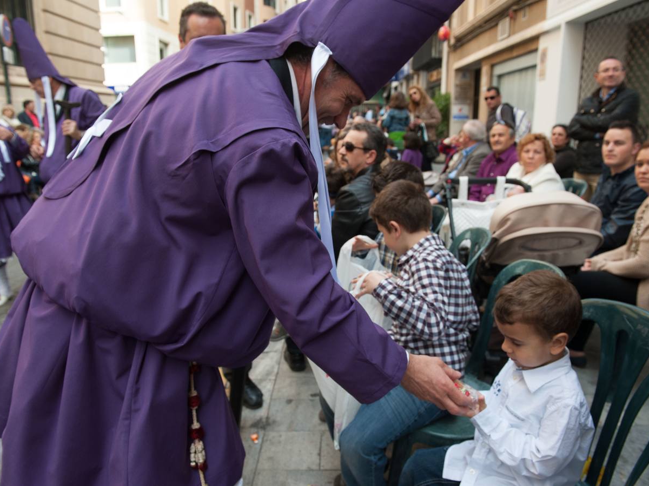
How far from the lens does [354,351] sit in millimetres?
1179

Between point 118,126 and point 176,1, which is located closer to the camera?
point 118,126

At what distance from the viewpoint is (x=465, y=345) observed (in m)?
2.24

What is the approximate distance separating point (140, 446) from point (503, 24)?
509 inches

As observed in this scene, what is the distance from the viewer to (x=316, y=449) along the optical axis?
9.08 ft

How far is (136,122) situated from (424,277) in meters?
1.30

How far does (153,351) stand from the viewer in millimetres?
1245

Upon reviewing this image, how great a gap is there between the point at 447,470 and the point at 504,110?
5.54 metres

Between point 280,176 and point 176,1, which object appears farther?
point 176,1

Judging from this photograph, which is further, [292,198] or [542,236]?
[542,236]

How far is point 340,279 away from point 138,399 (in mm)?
1502

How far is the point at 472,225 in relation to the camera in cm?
366

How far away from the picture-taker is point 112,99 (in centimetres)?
1564

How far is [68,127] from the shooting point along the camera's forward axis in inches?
167

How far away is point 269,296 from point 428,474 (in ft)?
4.00

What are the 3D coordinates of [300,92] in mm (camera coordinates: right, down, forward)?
(-66, -411, 1372)

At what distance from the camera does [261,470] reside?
2596mm

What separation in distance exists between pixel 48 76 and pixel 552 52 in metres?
7.98

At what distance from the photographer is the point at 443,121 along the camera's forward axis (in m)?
17.0

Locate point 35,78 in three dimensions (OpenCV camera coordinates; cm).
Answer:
(-257, -147, 443)

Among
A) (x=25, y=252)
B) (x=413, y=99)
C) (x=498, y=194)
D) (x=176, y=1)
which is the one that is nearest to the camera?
(x=25, y=252)

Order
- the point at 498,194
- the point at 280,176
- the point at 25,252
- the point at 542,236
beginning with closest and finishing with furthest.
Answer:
the point at 280,176, the point at 25,252, the point at 542,236, the point at 498,194

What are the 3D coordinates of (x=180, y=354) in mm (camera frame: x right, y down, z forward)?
(-348, 270, 1210)
